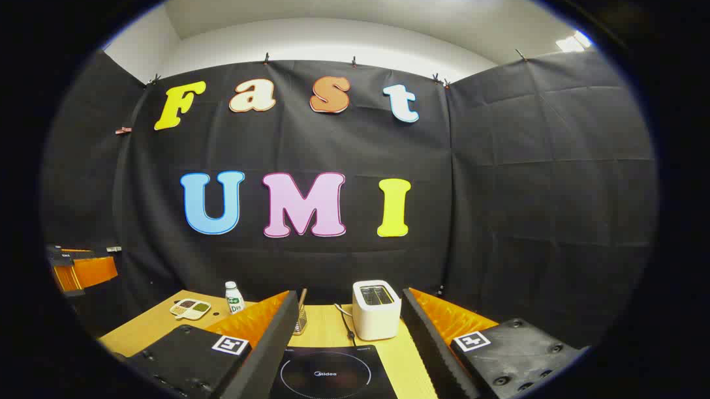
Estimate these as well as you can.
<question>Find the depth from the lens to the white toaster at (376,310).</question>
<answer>approximately 51.9 cm</answer>
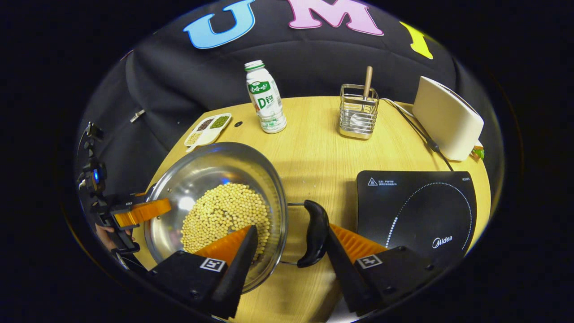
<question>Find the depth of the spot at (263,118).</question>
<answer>approximately 31.9 cm</answer>
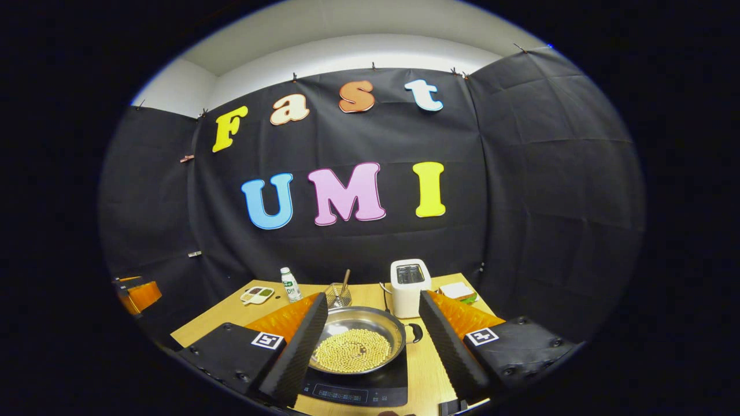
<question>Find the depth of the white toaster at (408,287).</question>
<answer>approximately 51.8 cm</answer>
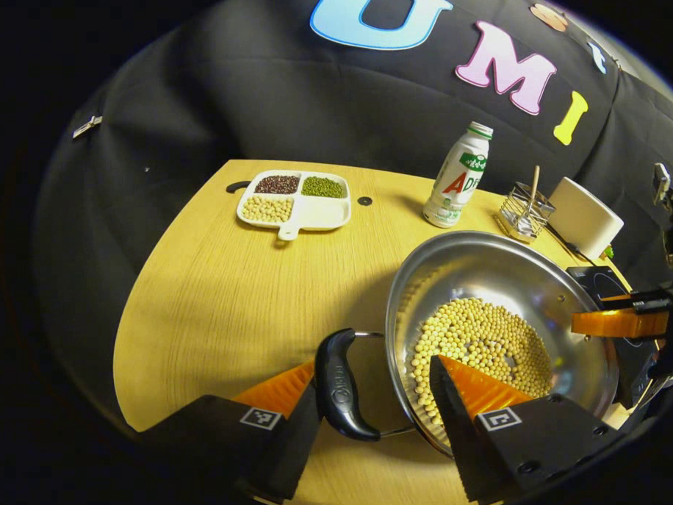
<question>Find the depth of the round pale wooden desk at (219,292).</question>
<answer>approximately 21.6 cm</answer>
